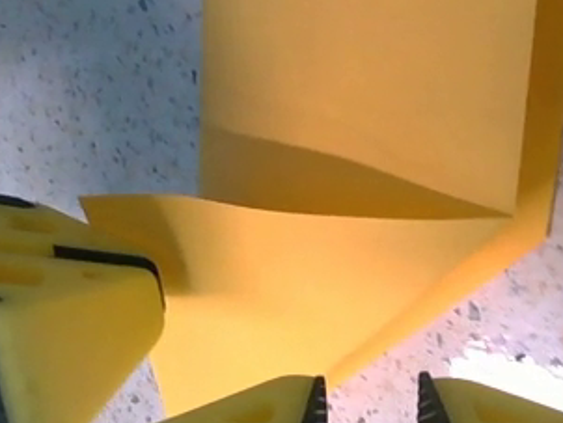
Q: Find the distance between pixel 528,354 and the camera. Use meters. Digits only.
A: 0.130
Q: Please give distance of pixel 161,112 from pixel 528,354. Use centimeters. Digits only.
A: 11.8
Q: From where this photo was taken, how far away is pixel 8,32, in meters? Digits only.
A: 0.263
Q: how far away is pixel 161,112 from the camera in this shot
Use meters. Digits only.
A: 0.202
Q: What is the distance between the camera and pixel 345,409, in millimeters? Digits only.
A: 168
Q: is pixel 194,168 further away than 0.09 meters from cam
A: yes
